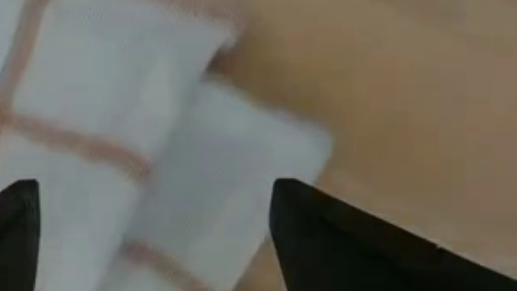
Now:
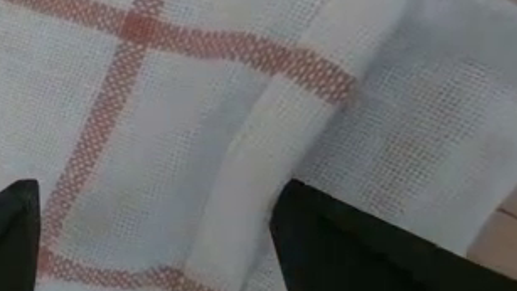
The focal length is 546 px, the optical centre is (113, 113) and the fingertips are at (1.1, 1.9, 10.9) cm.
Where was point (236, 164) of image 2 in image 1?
[77, 223]
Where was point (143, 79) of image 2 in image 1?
[1, 156]
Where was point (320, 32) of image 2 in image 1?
[129, 123]
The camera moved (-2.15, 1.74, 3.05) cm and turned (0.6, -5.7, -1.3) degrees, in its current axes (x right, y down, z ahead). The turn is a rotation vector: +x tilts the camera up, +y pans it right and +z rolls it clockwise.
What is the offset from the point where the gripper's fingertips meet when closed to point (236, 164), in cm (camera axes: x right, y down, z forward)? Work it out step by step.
In image 1: (77, 223)
Lens distortion: small
Corrected for the turn = (77, 223) rotated by (-0.6, 5.7, 1.3) degrees = (129, 229)
Parallax in x = 129 - 236 = -107 px
Pixels from centre = 129 - 113 = 16 px
Depth = (focal length * move right - pixels from centre * move ahead) / parallax = (546 * (-2.15) - 16 * 3.05) / (-107) = (-1173.9 - 48.8) / (-107) = -1222.7 / (-107) = 11.4 cm
Right of the camera = (x - centre x) * depth / focal length = (236 - 113) * 11.4 / 546 = 2.6 cm
Down from the camera = (y - centre y) * depth / focal length = (164 - 113) * 11.4 / 546 = 1.1 cm
Offset = (right, down, depth) - fingertips = (2.6, 1.1, 11.4) - (1.1, 1.9, 10.9) = (1.5, -0.8, 0.5) cm
Between the fingers? maybe
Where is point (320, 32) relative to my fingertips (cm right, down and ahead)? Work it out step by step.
In image 1: (129, 123)
Lens distortion: small
Corrected for the turn = (129, 123) rotated by (-0.6, 5.7, 1.3) degrees = (183, 130)
Parallax in x = 183 - 320 = -137 px
Pixels from centre = 183 - 113 = 70 px
Depth = (focal length * move right - pixels from centre * move ahead) / parallax = (546 * (-2.15) - 70 * 3.05) / (-137) = (-1173.9 - 213.5) / (-137) = -1387.4 / (-137) = 10.1 cm
Right of the camera = (x - centre x) * depth / focal length = (320 - 113) * 10.1 / 546 = 3.8 cm
Down from the camera = (y - centre y) * depth / focal length = (32 - 113) * 10.1 / 546 = -1.5 cm
Offset = (right, down, depth) - fingertips = (3.8, -1.5, 10.1) - (1.1, 1.9, 10.9) = (2.7, -3.4, -0.8) cm
Between the fingers? no
